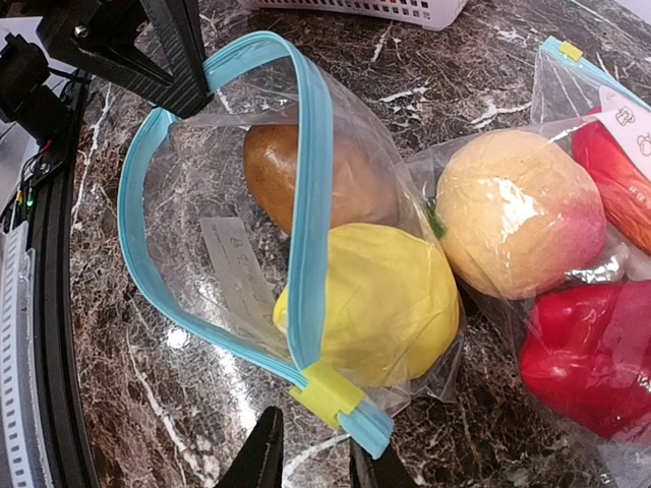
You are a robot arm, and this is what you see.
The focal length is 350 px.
Q: The surface at (78, 300) is further than the surface at (375, 233) by how much?
Options: 72 mm | 108 mm
A: 108 mm
Q: The surface at (388, 93) is further than the surface at (170, 108) by how much?
Options: 71 mm | 124 mm
A: 124 mm
Q: The surface at (399, 132) is further than the surface at (190, 57) by how much?
Options: 285 mm | 115 mm | 181 mm
A: 115 mm
Q: How far from the camera would you say the surface at (201, 248) is?
Options: 437 mm | 227 mm | 118 mm | 61 mm
A: 227 mm
Q: How far from the surface at (170, 108) is the surface at (388, 93)?
Options: 30 mm | 100 mm | 180 mm | 55 mm
A: 180 mm
Q: I need the actual distance from the surface at (399, 132) to the surface at (190, 57), not the on-screen one.
Options: 99 mm | 157 mm
A: 157 mm
